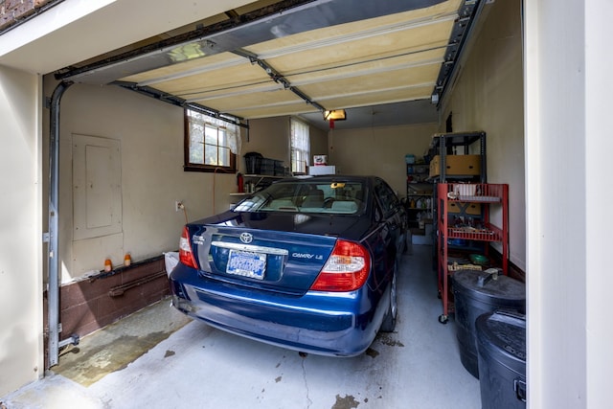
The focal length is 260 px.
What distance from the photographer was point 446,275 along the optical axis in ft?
7.71

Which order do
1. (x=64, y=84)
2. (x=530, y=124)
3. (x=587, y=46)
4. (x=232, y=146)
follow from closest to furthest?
(x=587, y=46) < (x=530, y=124) < (x=64, y=84) < (x=232, y=146)

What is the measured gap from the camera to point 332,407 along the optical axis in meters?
1.51

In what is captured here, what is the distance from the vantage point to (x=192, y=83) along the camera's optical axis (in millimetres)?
2598

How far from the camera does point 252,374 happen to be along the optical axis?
180 cm

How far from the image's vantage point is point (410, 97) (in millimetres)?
2994

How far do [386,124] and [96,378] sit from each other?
8.70m

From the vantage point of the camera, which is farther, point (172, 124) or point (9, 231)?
point (172, 124)

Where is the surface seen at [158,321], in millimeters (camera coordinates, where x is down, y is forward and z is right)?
(1129, 2516, -1430)

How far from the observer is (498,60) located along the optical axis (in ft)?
7.50

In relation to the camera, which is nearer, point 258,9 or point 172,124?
point 258,9

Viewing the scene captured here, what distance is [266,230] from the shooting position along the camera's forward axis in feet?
5.34

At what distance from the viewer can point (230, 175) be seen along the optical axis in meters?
4.25

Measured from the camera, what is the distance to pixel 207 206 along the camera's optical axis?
378 centimetres

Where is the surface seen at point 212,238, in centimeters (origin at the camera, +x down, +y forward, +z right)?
(23, 177, -64)

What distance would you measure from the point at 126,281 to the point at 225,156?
222 cm

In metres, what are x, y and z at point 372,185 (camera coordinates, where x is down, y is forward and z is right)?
(-0.17, 2.36, 0.60)

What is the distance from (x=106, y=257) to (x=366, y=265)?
8.32ft

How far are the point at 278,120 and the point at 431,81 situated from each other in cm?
395

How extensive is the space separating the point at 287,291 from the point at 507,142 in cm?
213

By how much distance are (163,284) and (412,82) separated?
3477mm

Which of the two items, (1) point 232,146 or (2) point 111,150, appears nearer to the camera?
(2) point 111,150

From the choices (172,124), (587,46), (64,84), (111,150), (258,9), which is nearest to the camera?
(587,46)
